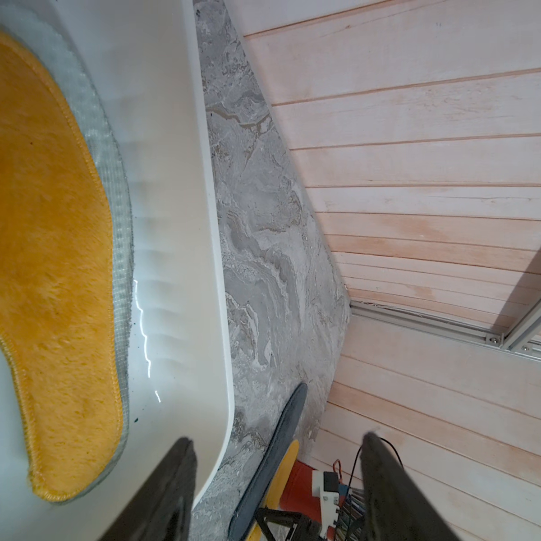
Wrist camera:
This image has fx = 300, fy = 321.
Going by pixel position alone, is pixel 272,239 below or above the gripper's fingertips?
Pixel 272,239 appears above the gripper's fingertips in the image.
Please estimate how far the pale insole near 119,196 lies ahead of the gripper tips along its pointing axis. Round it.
I'd say 5 inches.
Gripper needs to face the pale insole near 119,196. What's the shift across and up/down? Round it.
It needs 4 inches left and 2 inches up.
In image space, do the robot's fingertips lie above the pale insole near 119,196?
No.
